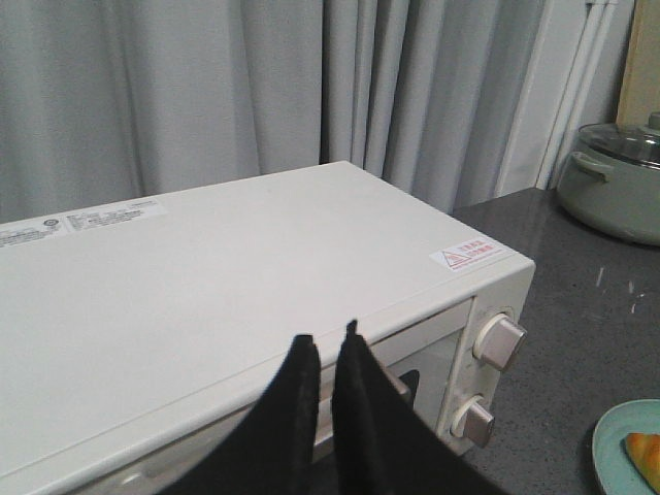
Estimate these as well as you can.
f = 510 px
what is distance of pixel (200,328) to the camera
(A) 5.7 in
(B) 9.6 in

B

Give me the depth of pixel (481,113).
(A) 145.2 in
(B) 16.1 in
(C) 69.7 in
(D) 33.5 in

D

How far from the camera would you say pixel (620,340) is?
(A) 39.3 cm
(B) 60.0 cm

B

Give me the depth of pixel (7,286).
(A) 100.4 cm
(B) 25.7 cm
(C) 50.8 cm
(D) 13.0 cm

B

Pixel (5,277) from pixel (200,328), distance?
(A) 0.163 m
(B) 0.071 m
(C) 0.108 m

C

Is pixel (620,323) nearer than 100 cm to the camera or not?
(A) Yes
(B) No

A

